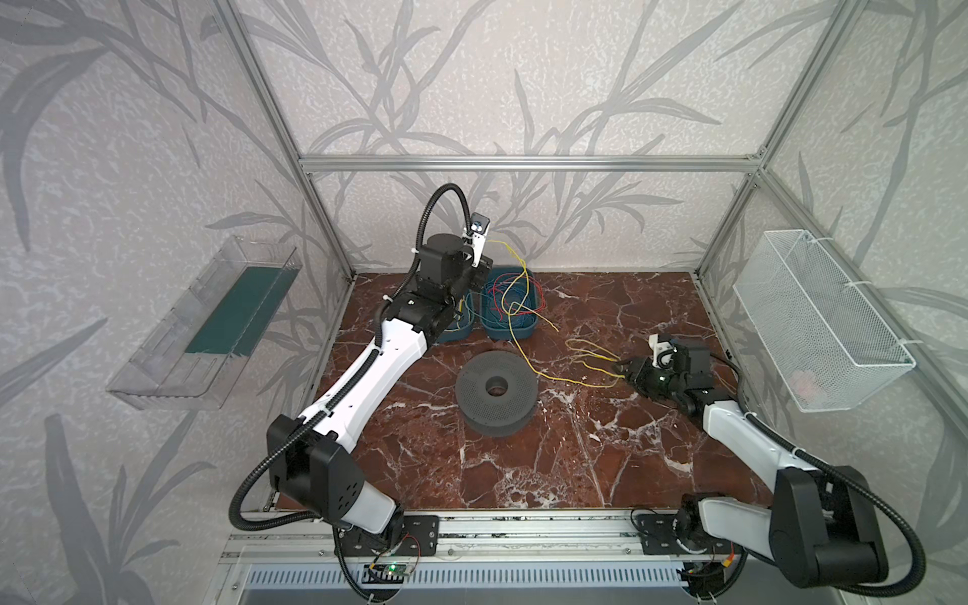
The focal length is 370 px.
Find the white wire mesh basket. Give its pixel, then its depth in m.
(839, 353), 0.622 m
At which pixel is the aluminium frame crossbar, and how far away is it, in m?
(311, 163), 0.953 m
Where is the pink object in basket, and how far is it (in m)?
(810, 390), 0.731 m
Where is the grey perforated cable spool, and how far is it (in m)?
(496, 390), 0.959 m
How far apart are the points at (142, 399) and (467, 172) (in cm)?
80.8
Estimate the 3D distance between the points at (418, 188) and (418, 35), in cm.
36.5
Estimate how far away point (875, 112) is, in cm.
69.8
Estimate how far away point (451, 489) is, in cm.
81.2
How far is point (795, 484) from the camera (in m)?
0.427
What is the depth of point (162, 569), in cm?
61.1
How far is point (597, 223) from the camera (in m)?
1.151
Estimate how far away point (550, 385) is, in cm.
97.2
